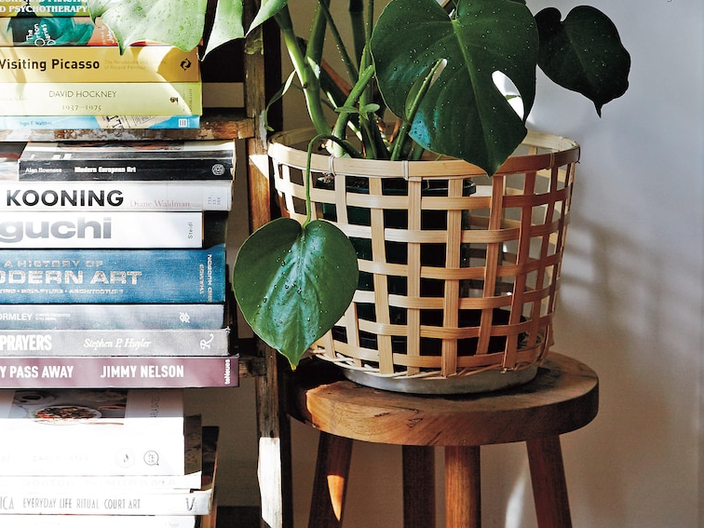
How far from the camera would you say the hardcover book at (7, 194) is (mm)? 1403 millimetres
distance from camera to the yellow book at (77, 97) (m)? 1.413 metres
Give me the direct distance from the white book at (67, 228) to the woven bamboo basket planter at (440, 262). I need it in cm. 35.4 centimetres
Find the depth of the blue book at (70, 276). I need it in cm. 140.4 centimetres
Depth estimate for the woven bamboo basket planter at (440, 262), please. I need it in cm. 137.1 centimetres
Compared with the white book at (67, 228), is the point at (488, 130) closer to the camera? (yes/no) Yes
